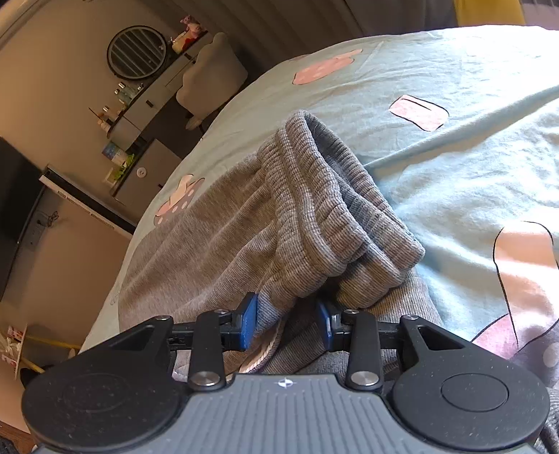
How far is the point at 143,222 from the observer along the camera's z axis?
601mm

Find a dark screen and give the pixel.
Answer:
[11,209]

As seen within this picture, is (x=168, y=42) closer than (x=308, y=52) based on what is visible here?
No

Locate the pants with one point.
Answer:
[210, 252]

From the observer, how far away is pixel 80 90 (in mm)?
1278

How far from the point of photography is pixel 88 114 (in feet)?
4.45

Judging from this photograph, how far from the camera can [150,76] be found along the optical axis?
155.9 cm

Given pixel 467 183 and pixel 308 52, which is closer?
pixel 467 183

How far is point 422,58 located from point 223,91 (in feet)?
4.23

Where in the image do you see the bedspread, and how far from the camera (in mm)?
[462, 165], 172 mm

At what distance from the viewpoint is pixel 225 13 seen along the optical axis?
1254mm

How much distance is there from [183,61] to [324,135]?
168.1 cm

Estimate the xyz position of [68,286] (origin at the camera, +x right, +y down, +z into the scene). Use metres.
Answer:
(-1.584, 0.420, 1.532)

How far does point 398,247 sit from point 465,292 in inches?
2.31

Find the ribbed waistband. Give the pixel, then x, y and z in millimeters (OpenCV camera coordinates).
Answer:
[329, 205], at (24, -10, 129)

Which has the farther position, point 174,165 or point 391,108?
point 174,165

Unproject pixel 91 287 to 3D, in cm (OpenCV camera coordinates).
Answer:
(-143.2, 43.5, 165.2)

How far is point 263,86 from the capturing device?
1.920ft

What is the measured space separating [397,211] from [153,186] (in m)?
1.48

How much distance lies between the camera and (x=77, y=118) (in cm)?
131.7

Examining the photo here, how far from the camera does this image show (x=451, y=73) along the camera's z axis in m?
0.23
